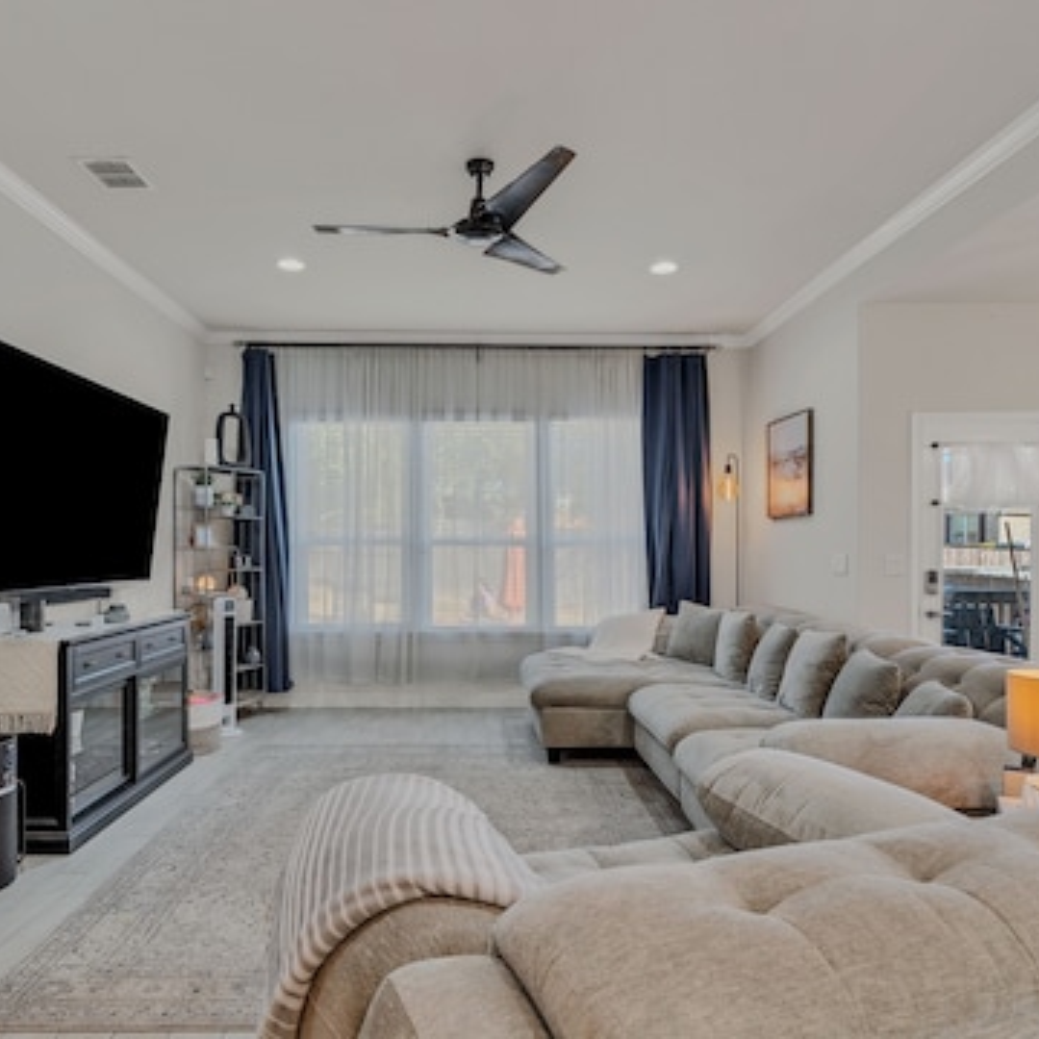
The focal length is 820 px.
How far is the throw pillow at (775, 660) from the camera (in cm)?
414.1
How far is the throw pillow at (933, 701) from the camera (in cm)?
280.9
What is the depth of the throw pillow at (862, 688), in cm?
318.8
